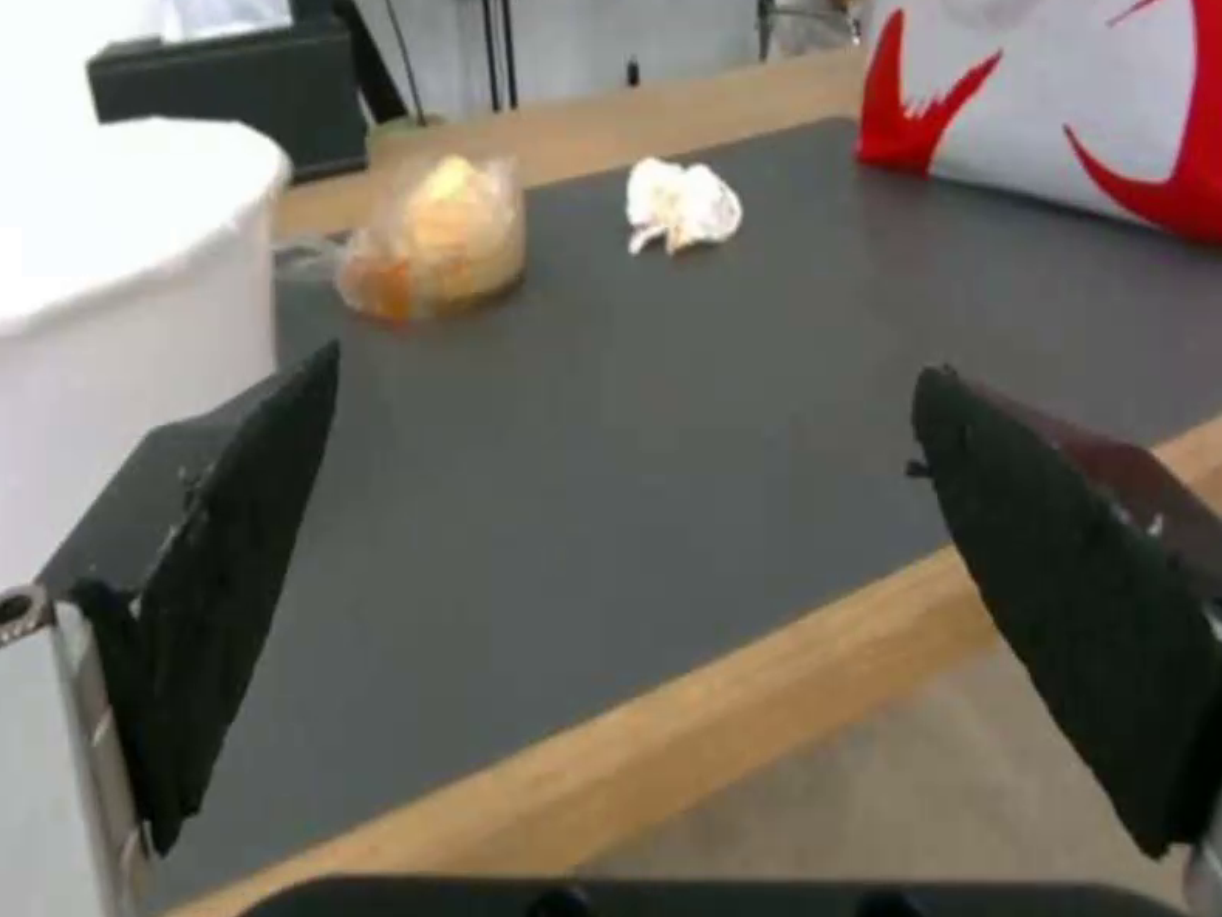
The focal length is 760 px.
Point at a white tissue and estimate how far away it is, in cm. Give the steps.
Position in the image: (687, 207)
Endpoints: (627, 206), (741, 206)
Apparent size = 741 - 627 = 114 px
Actual size ≈ 7.0 cm
Depth = focal length × actual size / apparent size = 760 × 7.0 / 114 = 46.7 cm
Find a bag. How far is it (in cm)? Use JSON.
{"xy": [1089, 27], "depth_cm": 37.8}
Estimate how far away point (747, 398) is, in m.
0.313
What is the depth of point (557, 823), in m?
0.189
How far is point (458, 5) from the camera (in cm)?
309.0
